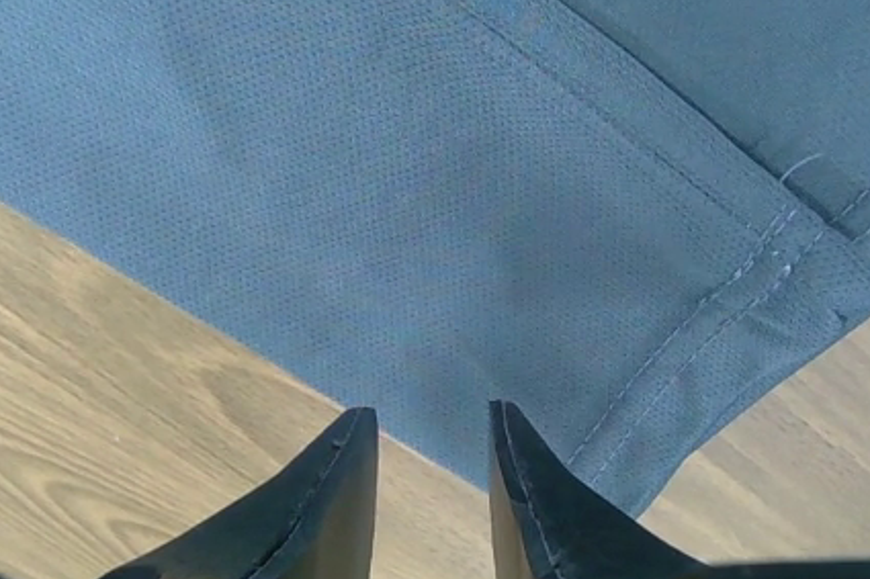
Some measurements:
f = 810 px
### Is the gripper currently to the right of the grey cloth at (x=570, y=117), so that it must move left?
No

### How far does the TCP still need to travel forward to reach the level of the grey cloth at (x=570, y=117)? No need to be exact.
Roughly 41 millimetres

